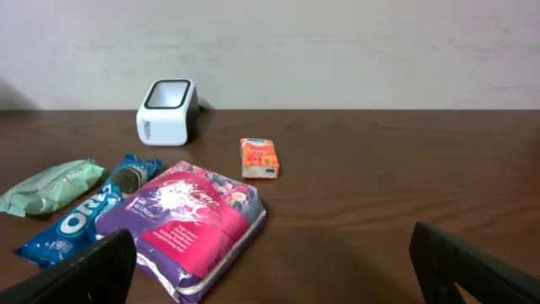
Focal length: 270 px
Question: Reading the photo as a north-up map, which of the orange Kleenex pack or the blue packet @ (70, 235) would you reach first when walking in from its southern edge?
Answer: the blue packet

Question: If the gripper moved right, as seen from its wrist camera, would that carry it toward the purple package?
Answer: no

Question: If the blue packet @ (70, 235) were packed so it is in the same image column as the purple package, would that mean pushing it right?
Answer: yes

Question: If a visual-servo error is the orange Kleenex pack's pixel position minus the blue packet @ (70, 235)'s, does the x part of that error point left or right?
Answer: right

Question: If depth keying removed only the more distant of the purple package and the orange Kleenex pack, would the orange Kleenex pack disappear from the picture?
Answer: yes

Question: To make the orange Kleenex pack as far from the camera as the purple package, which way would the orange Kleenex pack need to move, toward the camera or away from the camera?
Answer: toward the camera

